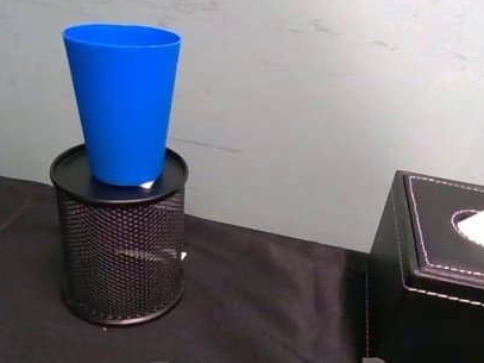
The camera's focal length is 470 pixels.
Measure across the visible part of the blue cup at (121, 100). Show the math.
Real size ≈ 9.7 cm
Edges: (121, 24), (121, 187)
Size in pixels = 187 - 24 = 163 px
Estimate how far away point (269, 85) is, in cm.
61.6
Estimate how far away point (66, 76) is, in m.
0.69
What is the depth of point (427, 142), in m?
0.60
